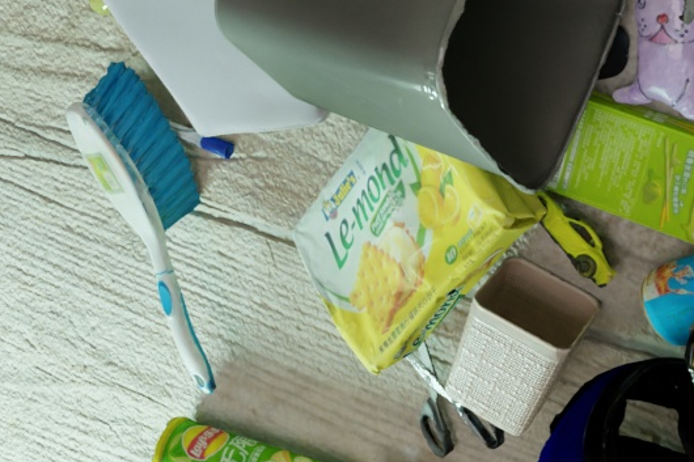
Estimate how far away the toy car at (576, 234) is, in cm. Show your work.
Endpoints: (540, 193), (609, 282)
Physical size ≈ 9.1 cm
Size in the image = √((609 − 540)² + (282 − 193)²) = 113 px
Focal length ≈ 1200 px
Depth = focal length × physical size ÷ size in the image = 1200 × 9.1 ÷ 113 = 96.6 cm
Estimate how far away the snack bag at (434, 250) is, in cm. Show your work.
Endpoints: (535, 195), (367, 370)
Physical size ≈ 20.0 cm
Size in the image = √((535 − 367)² + (370 − 195)²) = 243 px
Depth = focal length × physical size ÷ size in the image = 1200 × 20.0 ÷ 243 = 98.8 cm
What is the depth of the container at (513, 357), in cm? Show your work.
Endpoints: (557, 277), (474, 415)
Physical size ≈ 13.5 cm
Size in the image = √((557 − 474)² + (415 − 277)²) = 161 px
Depth = focal length × physical size ÷ size in the image = 1200 × 13.5 ÷ 161 = 100.6 cm
